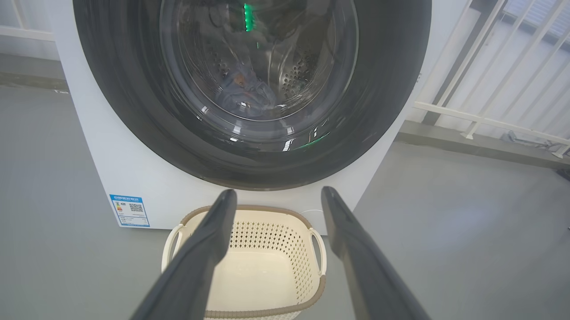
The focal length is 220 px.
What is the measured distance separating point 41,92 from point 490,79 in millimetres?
2177

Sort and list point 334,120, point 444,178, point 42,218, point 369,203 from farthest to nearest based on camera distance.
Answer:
point 444,178 > point 369,203 > point 42,218 > point 334,120

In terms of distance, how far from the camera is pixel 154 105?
0.328 m

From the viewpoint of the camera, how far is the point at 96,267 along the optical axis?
1.488ft

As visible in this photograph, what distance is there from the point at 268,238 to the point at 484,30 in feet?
4.522

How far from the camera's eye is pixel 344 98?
0.362m

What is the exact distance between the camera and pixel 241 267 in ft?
1.722

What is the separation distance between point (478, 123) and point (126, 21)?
171.5 cm

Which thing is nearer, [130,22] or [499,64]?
[130,22]

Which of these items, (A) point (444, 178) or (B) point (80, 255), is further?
(A) point (444, 178)

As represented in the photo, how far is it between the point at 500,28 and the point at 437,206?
947 millimetres

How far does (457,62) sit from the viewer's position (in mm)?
1143

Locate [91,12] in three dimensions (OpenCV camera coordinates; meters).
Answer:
(-0.229, -0.171, 0.245)

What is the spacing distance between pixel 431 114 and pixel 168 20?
4.946 feet

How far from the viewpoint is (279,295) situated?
48.6 cm

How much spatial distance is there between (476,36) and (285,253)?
1.379 m

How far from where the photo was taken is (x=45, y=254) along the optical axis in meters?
0.447

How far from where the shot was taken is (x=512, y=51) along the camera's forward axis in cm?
105.0

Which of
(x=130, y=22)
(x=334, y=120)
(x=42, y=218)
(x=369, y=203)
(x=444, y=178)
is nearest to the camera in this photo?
(x=130, y=22)

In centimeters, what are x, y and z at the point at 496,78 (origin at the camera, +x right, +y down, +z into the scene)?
(115.5, -42.6, 113.7)

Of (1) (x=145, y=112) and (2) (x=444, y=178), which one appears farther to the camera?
(2) (x=444, y=178)

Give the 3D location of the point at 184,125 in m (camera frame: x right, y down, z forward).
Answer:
(-0.163, -0.050, 0.356)

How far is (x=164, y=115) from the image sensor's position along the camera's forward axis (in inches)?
13.34
